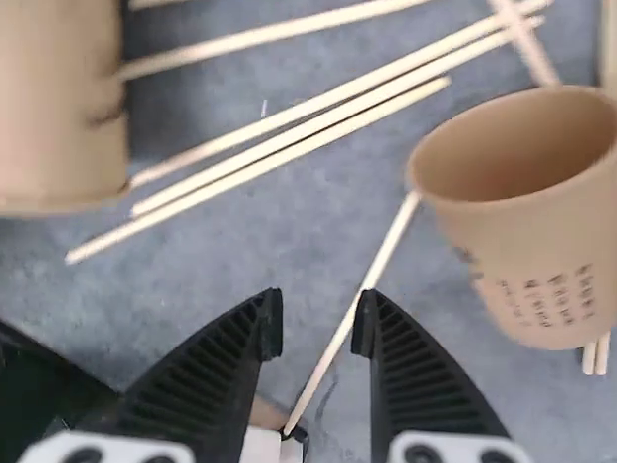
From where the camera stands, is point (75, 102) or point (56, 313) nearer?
point (75, 102)

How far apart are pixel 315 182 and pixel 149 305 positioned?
0.361 feet

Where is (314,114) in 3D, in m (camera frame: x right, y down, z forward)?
(0.003, -0.051, 0.196)

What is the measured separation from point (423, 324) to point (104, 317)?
0.171m

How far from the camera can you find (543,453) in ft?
0.940

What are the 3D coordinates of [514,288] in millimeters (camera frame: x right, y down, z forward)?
(75, 21, 167)

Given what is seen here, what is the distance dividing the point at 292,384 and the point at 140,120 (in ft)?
0.535

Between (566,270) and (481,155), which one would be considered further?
(481,155)

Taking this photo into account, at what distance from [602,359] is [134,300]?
253 millimetres

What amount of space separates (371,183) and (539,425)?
18.9cm

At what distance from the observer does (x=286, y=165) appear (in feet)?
0.680

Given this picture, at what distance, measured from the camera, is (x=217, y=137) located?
0.200m

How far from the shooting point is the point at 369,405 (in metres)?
0.268

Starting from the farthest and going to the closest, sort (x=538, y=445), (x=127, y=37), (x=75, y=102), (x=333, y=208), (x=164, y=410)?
(x=538, y=445) → (x=333, y=208) → (x=127, y=37) → (x=75, y=102) → (x=164, y=410)

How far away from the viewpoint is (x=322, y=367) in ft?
0.835

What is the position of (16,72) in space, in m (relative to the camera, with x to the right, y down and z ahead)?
(-0.083, -0.045, 0.128)

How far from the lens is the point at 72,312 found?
0.240 meters

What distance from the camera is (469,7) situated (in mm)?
181

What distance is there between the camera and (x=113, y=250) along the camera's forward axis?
0.736 ft

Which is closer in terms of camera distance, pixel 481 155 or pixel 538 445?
pixel 481 155

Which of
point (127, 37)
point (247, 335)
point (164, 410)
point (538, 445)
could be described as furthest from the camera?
point (538, 445)

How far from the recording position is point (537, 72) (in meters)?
0.191
